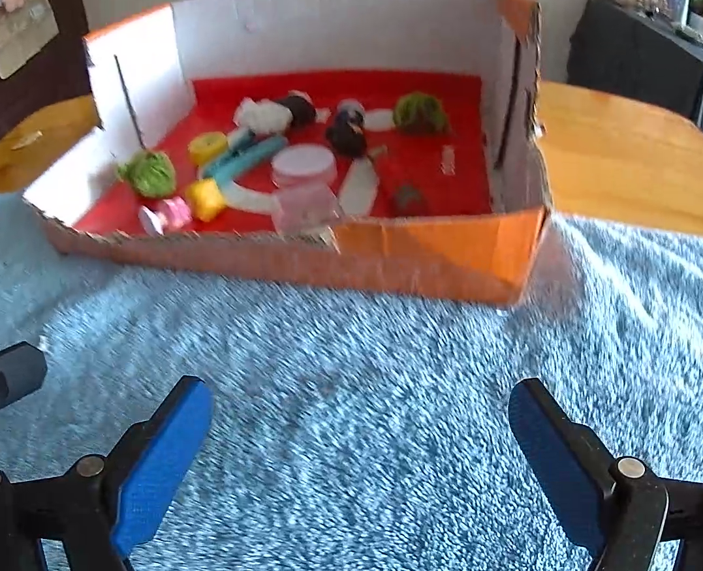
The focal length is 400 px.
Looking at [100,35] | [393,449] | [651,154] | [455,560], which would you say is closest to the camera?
[455,560]

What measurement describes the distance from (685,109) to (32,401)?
90.0cm

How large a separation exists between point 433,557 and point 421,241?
10.4 cm

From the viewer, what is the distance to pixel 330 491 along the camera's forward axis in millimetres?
122

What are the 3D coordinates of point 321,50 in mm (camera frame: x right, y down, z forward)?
(-25, -186, 281)

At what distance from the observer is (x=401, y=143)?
25.6 centimetres

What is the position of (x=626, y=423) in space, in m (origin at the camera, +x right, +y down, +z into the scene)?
(0.107, 0.055, 0.123)

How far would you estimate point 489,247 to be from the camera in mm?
133

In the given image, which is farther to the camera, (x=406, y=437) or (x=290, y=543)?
(x=406, y=437)

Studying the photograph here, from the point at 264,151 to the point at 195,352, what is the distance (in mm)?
143

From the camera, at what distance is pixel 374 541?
11.0 cm

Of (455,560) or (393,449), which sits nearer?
(455,560)

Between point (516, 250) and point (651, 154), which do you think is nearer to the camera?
point (516, 250)

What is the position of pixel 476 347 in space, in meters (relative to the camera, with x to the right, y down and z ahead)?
(0.050, 0.025, 0.155)

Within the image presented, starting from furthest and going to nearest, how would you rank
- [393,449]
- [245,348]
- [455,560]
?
[245,348]
[393,449]
[455,560]

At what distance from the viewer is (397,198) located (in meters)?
0.19

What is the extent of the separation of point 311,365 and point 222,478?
56 mm

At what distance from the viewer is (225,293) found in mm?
183

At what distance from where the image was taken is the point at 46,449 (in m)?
0.13

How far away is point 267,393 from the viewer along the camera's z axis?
0.15m

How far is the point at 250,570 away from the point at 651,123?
0.47 m

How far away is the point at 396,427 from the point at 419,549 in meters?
0.04

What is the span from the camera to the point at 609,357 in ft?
0.47
